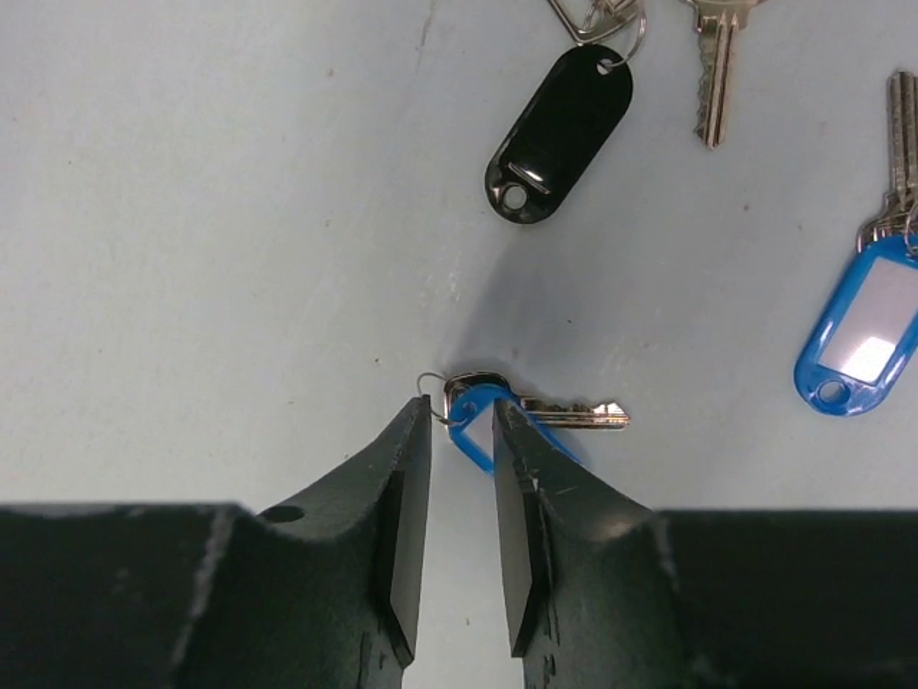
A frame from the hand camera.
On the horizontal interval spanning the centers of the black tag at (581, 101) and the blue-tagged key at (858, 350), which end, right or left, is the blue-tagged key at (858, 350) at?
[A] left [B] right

[B]

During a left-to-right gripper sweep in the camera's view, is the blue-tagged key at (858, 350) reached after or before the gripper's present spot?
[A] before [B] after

[B]

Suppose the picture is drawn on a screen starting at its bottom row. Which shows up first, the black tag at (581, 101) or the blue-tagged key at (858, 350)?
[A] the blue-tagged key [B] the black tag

[A]

